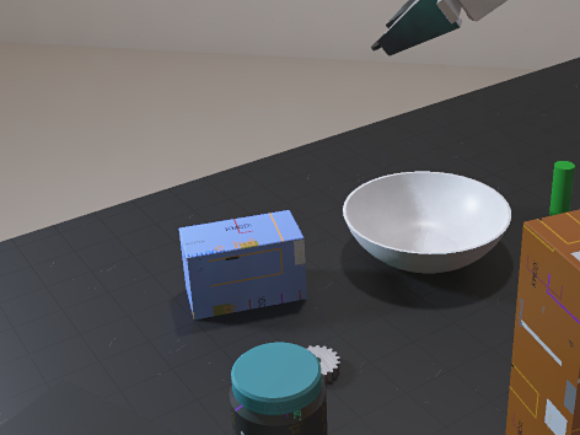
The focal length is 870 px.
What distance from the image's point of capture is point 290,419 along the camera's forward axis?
1.947ft

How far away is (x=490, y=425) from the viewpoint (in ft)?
2.448

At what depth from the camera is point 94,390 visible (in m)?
0.812

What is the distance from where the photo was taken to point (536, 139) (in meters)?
1.230

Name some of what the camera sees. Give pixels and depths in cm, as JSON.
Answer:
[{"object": "box", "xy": [243, 263], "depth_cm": 87.8}, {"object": "cylinder", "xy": [562, 187], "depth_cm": 98.2}, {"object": "jar", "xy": [279, 431], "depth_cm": 59.4}, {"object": "bowl", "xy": [427, 220], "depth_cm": 103.0}]

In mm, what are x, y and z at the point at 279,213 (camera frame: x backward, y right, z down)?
(-927, -11, -5)

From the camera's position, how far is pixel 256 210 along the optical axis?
1089mm

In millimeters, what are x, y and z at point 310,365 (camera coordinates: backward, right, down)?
(-613, 14, 103)

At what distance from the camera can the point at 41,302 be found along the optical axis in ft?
3.076

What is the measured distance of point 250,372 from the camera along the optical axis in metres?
0.609

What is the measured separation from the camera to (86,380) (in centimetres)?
82.4
